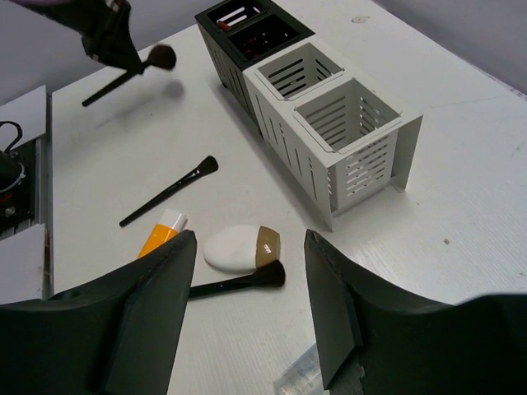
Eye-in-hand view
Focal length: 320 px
the black box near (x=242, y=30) left or right of hand: Left.
end effector to the white cap axial: 0.18m.
hand lateral shift for the white cap: 0.12m to the left.
measured depth of the black box: 0.45m.
